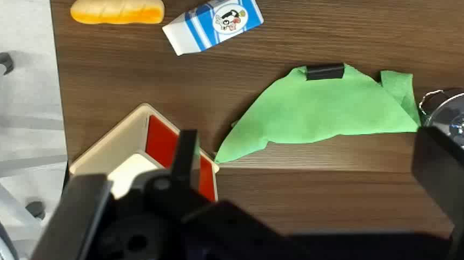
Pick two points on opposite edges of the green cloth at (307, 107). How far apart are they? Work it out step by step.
Physical size ≈ 24.2 cm
Opposite edges: (241, 118), (412, 90)
Size in pixels = √((412 − 241)² + (118 − 90)²) = 173 px
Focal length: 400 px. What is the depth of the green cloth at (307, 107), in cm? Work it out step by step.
Depth = focal length × physical size ÷ size in pixels = 400 × 24.2 ÷ 173 = 56.0 cm
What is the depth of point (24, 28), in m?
1.250
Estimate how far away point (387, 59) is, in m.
0.539
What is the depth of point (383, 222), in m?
0.698
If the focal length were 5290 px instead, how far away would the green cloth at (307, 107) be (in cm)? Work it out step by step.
Depth = focal length × physical size ÷ size in pixels = 5290 × 24.2 ÷ 173 = 740.0 cm
